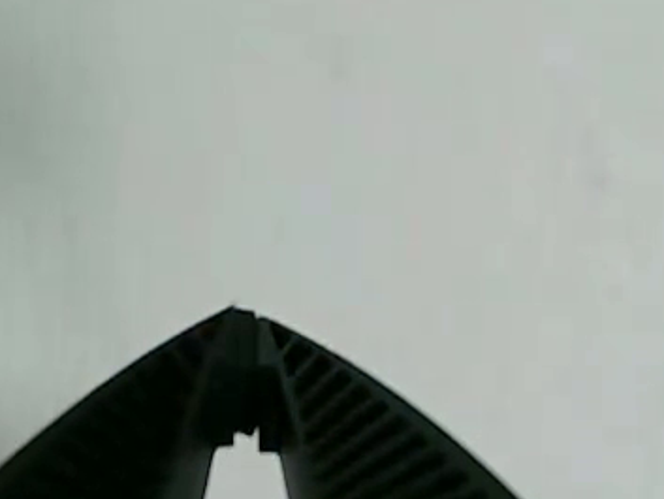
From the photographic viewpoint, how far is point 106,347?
198 mm

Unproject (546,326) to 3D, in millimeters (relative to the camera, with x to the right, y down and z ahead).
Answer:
(49, 17, 199)

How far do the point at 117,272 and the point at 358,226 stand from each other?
57 mm

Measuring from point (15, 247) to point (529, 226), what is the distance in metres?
0.117

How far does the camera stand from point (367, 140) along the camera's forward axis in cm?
19.3

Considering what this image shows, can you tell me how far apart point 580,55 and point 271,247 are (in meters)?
0.081

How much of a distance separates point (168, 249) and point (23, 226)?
3.4cm

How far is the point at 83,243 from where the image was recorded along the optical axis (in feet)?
0.637

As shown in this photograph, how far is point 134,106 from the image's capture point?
190 mm

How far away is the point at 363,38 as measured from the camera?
189mm

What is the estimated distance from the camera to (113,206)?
193 mm

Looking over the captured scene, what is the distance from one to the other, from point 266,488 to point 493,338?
2.55 inches

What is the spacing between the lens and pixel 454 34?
0.189 m

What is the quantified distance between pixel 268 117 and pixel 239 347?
0.081 m

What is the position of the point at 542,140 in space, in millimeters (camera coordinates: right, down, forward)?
(47, -25, 194)

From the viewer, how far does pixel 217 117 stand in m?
0.191

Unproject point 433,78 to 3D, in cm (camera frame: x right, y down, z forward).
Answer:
(2.3, -3.8, 19.1)

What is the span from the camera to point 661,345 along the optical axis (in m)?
0.199
